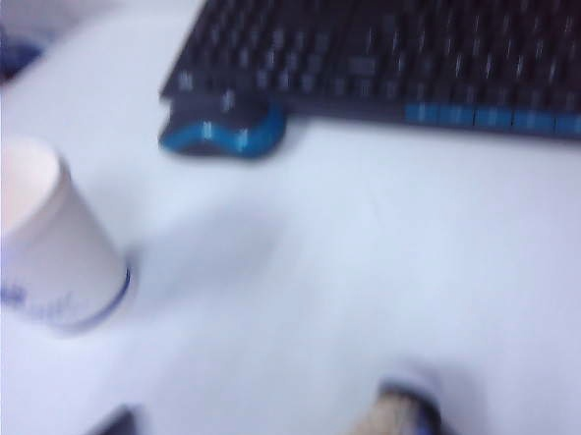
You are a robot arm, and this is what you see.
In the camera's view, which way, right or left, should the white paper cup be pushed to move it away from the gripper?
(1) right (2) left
(2)
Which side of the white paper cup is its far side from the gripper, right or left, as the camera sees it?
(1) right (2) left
(2)
